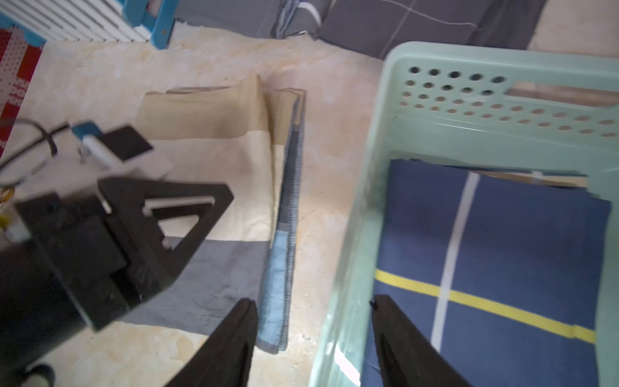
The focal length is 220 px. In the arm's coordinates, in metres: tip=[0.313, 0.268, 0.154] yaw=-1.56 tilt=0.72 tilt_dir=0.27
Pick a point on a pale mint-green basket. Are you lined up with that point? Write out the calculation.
Pale mint-green basket: at (448, 117)
Spot straight below the gripper: (338, 276)
Error right in the image ≈ 0.116 m
Error up in the image ≈ 0.148 m
Image right, in the arm's axes = (cos(yaw), sin(yaw)) = (cos(-1.56), sin(-1.56)) = (0.011, -1.000)
Image up, in the arm's axes = (-sin(yaw), cos(yaw)) = (1.000, 0.011)
Move = error right · image right + error up · image up = 0.116 · (0.011, -1.000) + 0.148 · (1.000, 0.011) = (0.149, -0.114) m
Target = tip + move = (0.313, 0.268) + (0.149, -0.114) = (0.462, 0.154) m
Distance to move = √(0.149² + (-0.114)²) = 0.188 m
Lined up (within 0.02 m)? 0.188 ≥ 0.02, so no
